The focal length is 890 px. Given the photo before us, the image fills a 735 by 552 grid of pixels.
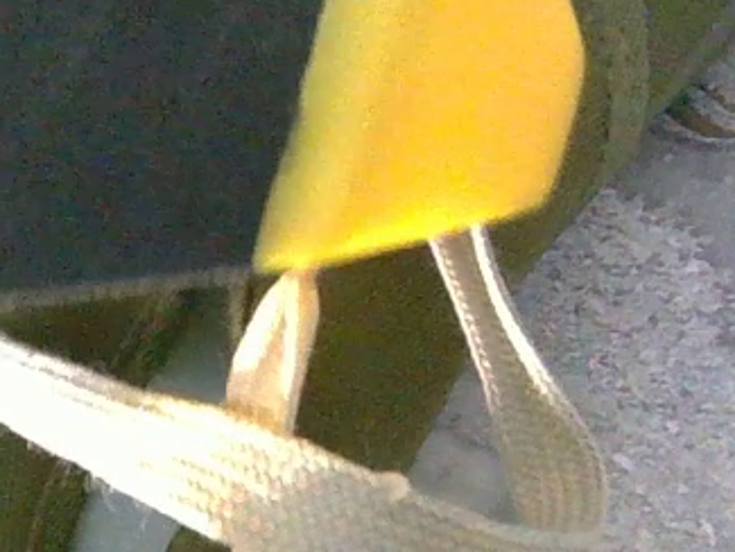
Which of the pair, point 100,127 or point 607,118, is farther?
point 607,118

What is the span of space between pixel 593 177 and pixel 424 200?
2.74 inches

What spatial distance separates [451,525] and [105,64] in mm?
51

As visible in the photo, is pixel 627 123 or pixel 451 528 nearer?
pixel 451 528

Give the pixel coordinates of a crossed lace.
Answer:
[290, 498]

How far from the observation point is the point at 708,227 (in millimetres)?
157

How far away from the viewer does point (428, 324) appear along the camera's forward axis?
4.70 inches

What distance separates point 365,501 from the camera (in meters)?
0.077

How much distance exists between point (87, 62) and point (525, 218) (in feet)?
0.265

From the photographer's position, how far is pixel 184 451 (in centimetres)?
8.1

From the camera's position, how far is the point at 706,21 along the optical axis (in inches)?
5.30

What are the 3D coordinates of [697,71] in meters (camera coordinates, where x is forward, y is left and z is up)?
(0.141, -0.049, 0.031)

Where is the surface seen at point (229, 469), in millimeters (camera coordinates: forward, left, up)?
(78, 13, -17)

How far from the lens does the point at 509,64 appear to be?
68mm

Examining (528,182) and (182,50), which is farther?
(528,182)

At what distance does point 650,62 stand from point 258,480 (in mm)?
84

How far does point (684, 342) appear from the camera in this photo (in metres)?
0.150

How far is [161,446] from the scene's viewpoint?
8.2 cm
